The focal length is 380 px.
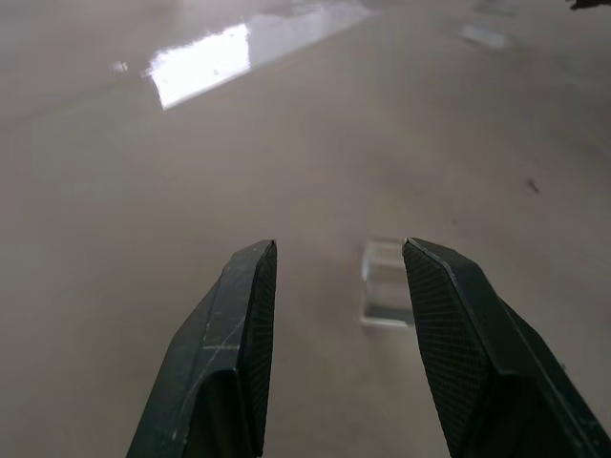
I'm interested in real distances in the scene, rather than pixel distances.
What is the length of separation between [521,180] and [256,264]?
15.7cm

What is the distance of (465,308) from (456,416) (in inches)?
0.79

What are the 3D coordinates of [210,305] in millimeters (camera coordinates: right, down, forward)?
(-17, 13, 68)

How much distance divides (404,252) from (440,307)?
0.032 metres

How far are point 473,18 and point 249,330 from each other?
12.54 inches

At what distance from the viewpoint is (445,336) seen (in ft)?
0.238

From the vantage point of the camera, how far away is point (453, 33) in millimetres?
271

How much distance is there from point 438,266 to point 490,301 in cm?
1.3

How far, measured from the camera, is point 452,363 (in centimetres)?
6.9

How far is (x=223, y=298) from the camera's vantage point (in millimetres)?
70

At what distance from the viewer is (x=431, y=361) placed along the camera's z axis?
0.079 m

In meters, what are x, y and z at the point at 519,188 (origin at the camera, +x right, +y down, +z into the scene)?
(0.101, -0.021, 0.178)

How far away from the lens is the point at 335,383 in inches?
3.62

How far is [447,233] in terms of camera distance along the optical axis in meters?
0.157

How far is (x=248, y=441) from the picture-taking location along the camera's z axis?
0.213ft

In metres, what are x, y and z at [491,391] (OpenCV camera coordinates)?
(0.029, 0.025, 0.059)

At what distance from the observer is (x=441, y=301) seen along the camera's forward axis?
75 millimetres

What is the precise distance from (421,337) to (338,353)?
0.025m
